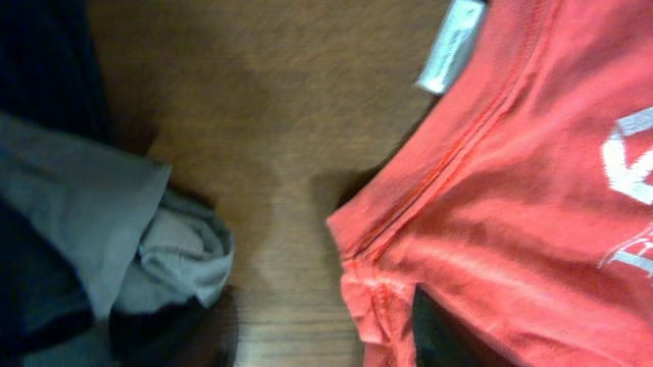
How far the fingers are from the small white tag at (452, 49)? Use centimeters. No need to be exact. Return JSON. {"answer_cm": 10}
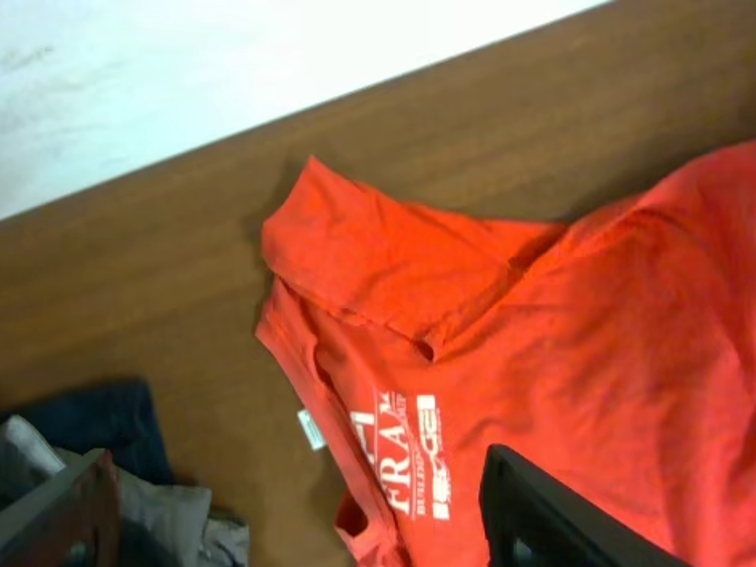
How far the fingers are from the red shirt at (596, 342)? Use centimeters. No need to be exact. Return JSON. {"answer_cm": 42}
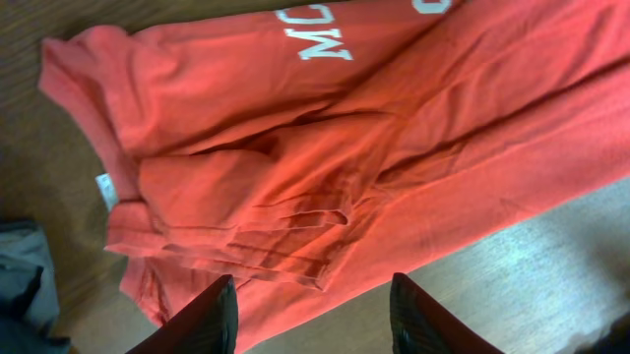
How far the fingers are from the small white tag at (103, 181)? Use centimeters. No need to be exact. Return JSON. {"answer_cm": 24}
